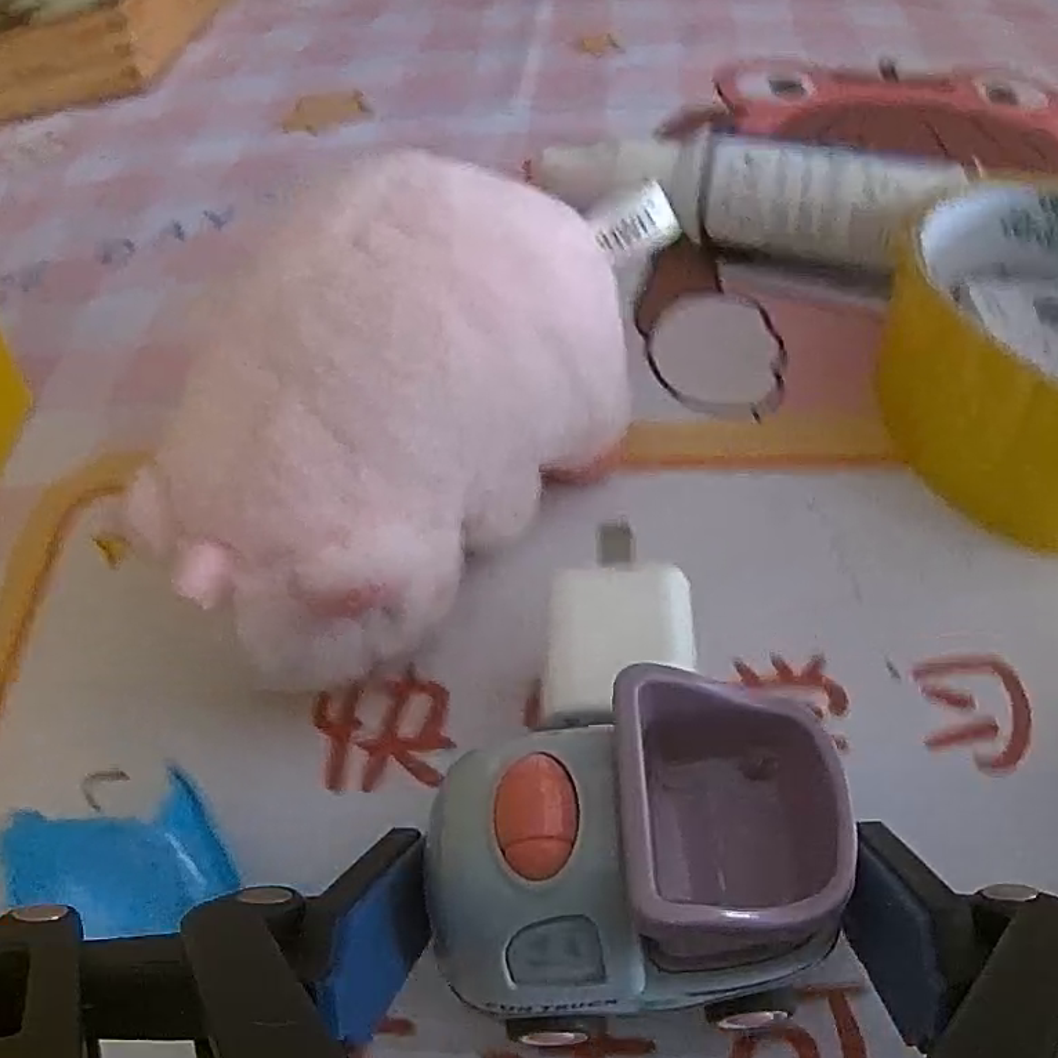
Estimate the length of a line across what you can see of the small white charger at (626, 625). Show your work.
Real size ≈ 2.4 cm
Opposite edges: (549, 625), (694, 625)
Apparent size = 694 − 549 = 145 px
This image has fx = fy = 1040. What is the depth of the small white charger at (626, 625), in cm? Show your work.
Distance = focal length × real size ÷ apparent size = 1040 × 2.4 ÷ 145 = 17.2 cm
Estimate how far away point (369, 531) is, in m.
0.15
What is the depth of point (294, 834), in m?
0.17
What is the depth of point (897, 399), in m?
0.23
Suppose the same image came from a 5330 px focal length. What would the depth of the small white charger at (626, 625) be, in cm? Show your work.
Distance = focal length × real size ÷ apparent size = 5330 × 2.4 ÷ 145 = 88.2 cm
